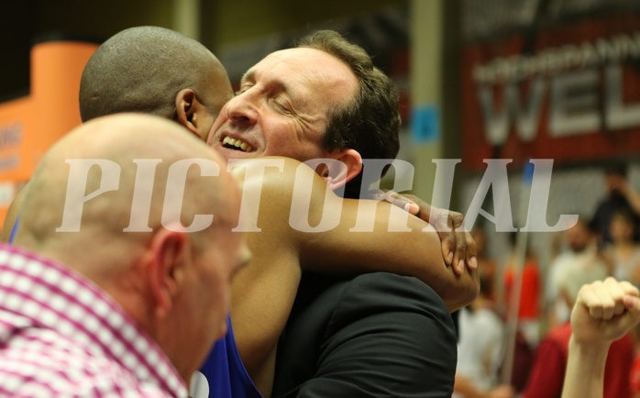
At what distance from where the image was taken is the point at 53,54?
4309 millimetres

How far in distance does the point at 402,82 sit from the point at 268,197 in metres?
6.76

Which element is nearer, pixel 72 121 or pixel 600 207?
pixel 72 121

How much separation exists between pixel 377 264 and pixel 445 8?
614 centimetres

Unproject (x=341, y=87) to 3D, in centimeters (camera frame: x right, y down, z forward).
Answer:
(5, -26, 189)

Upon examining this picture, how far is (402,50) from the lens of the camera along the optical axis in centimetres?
809

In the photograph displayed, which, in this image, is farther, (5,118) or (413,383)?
(5,118)

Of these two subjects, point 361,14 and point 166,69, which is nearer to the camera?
point 166,69

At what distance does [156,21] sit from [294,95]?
8133 millimetres

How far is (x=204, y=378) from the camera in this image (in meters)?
1.38

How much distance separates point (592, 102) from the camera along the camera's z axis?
705cm

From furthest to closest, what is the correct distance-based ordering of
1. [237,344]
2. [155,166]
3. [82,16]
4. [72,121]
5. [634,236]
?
1. [82,16]
2. [634,236]
3. [72,121]
4. [237,344]
5. [155,166]

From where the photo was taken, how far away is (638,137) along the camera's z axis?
6.75 meters

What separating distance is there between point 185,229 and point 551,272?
6047 mm

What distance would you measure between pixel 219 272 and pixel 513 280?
612 centimetres

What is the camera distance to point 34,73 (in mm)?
4574

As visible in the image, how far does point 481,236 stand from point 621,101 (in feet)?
5.43

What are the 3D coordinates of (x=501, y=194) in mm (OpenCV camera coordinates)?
(1565, -36, 7090)

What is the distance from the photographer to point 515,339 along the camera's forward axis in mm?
5688

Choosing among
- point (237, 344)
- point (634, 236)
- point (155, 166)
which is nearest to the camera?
point (155, 166)

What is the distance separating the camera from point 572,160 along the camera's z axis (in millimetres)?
7156

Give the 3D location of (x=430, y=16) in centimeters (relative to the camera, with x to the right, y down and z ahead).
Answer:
(99, -163, 733)

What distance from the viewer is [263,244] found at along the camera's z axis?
4.91 ft
